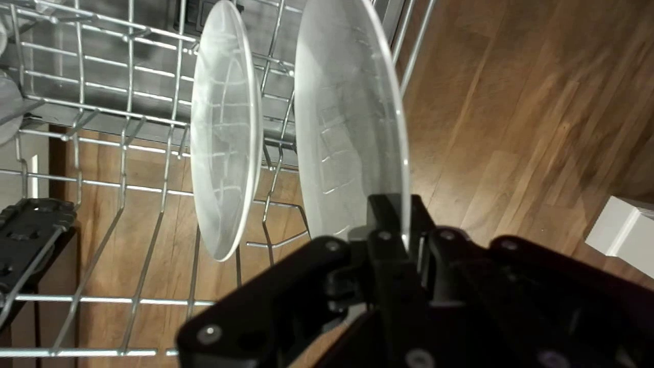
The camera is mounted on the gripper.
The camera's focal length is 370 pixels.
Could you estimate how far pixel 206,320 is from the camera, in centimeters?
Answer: 8.8 centimeters.
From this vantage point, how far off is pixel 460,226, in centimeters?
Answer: 129.1 centimeters.
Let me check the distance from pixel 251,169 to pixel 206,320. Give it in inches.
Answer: 5.4 inches.
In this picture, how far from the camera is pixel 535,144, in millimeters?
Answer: 1227 millimeters.
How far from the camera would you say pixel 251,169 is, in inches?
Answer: 8.6 inches.
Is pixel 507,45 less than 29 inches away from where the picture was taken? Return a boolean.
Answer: False
